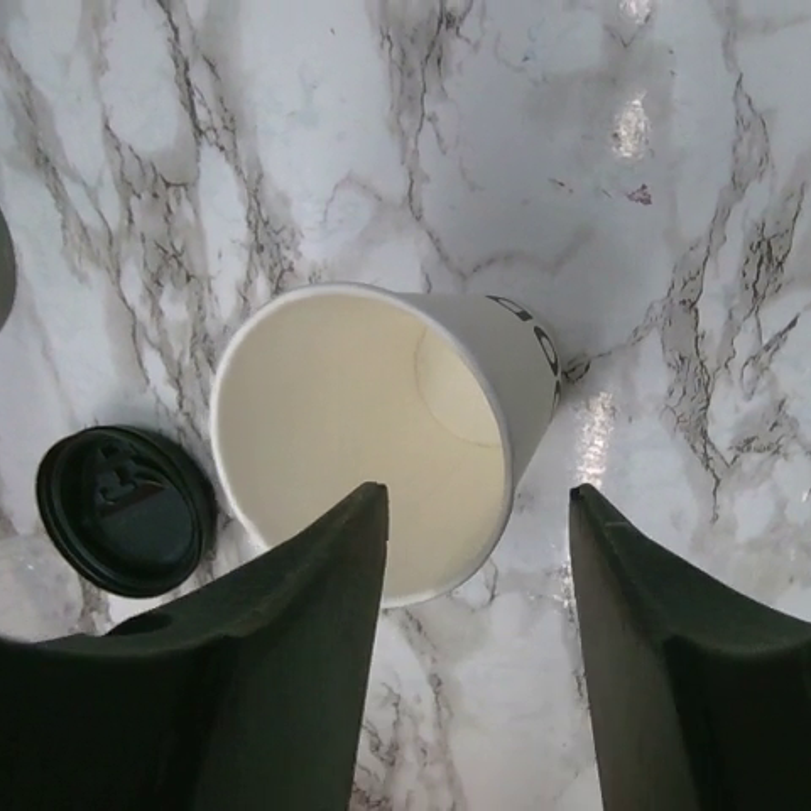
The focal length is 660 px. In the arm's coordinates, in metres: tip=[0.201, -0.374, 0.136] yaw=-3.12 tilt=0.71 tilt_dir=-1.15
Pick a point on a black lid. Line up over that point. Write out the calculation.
Black lid: pixel (125, 506)
Where the gripper would land: (500, 475)
Offset right in the image ≈ -0.241 m
Offset up in the image ≈ -0.070 m
Image right, in the arm's axes = (cos(yaw), sin(yaw)) = (cos(-3.12), sin(-3.12)) = (-1.000, -0.022)
Image up, in the arm's axes = (-sin(yaw), cos(yaw)) = (0.022, -1.000)
Move = offset right * image right + offset up * image up = -0.241 * (-1.000, -0.022) + (-0.070) * (0.022, -1.000) = (0.239, 0.075) m
Goal = tip + move = (0.201, -0.374) + (0.239, 0.075) = (0.440, -0.299) m
Length of the move = sqrt(0.239^2 + 0.075^2) = 0.250 m
Already lined up (within 0.02 m)? 0.250 >= 0.02, so no
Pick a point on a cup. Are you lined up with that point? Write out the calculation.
Cup: pixel (423, 396)
Where the gripper would land: (500, 475)
Offset right in the image ≈ -0.072 m
Offset up in the image ≈ -0.004 m
Image right, in the arm's axes = (cos(yaw), sin(yaw)) = (cos(-3.12), sin(-3.12)) = (-1.000, -0.022)
Image up, in the arm's axes = (-sin(yaw), cos(yaw)) = (0.022, -1.000)
Move = offset right * image right + offset up * image up = -0.072 * (-1.000, -0.022) + (-0.004) * (0.022, -1.000) = (0.072, 0.006) m
Goal = tip + move = (0.201, -0.374) + (0.072, 0.006) = (0.273, -0.368) m
Length of the move = sqrt(0.072^2 + 0.006^2) = 0.072 m
Lined up (within 0.02 m)? 0.072 >= 0.02, so no
